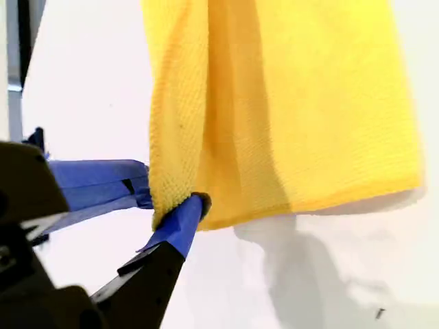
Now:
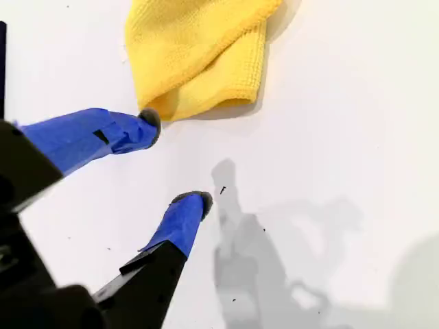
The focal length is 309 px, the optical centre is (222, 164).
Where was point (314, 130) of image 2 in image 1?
out of view
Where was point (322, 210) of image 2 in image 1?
out of view
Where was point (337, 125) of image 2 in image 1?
out of view
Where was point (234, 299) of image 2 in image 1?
out of view
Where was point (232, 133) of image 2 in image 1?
[377, 233]
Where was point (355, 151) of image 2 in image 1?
out of view
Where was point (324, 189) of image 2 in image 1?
out of view
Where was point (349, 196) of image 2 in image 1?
out of view
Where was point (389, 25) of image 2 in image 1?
out of view
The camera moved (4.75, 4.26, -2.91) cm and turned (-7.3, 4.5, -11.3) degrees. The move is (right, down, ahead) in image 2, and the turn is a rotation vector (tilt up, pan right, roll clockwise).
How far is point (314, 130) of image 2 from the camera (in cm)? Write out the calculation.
In image 1: out of view, so can't triangulate
Depth: about 15.5 cm
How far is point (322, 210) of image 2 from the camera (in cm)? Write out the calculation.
In image 1: out of view, so can't triangulate
Depth: about 15.1 cm
